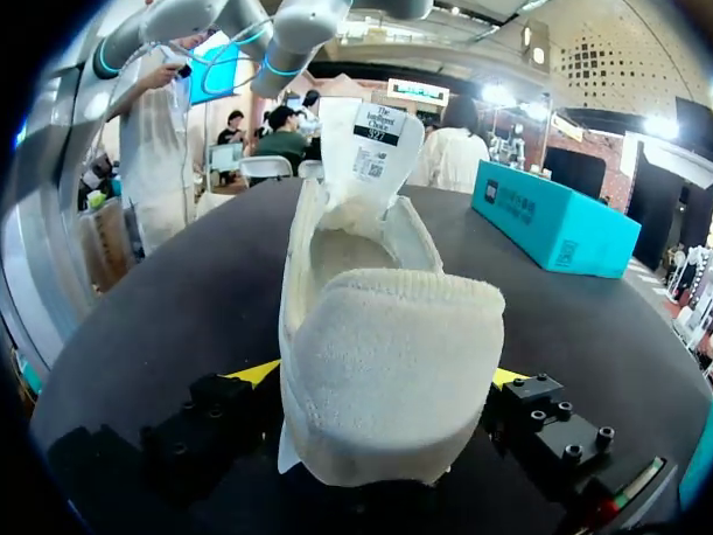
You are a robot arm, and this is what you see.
I want to know how far the spot at pixel <456, 133> is from the camera. I need it in mm. Roughly is fine.
=> approx. 1008 millimetres
Of the spot at pixel <563, 347> and the spot at pixel <461, 141>, which has the smaller depth?
=> the spot at pixel <563, 347>
How far does the camera sit from the spot at pixel <245, 273>, in mm? Roughly is fine.
=> approx. 264 millimetres
closer one? the spot at pixel <452, 236> / the spot at pixel <228, 127>
=> the spot at pixel <452, 236>
What is the depth value of the spot at pixel <544, 396>, in mm? Roughly is fine.
=> approx. 55 millimetres
Calculate the distance from the spot at pixel <228, 127> to the spot at pixel <544, 396>. I need it in mm. Roughly is fine.
=> approx. 4098 millimetres
